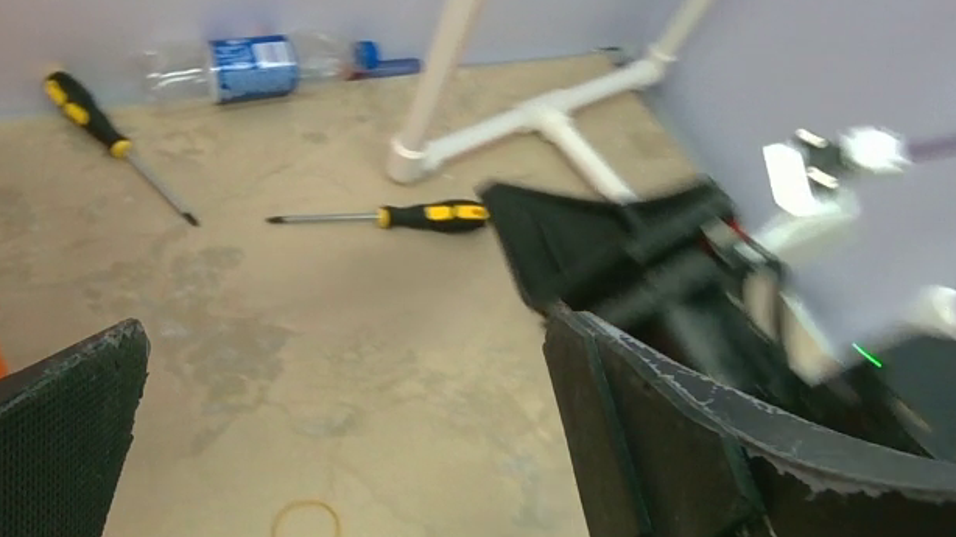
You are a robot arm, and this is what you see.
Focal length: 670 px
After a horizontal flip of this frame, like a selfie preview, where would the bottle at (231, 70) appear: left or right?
Right.
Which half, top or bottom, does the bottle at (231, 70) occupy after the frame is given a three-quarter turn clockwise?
Bottom.
